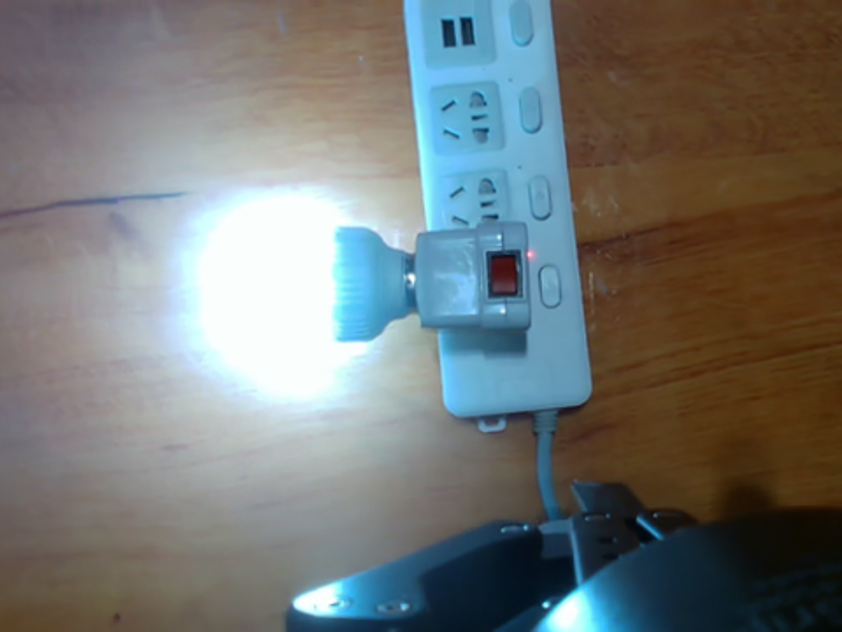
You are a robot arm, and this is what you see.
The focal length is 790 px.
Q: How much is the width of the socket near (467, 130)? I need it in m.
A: 0.032 metres wide.
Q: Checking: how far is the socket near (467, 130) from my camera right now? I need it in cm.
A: Approximately 37.7 centimetres.
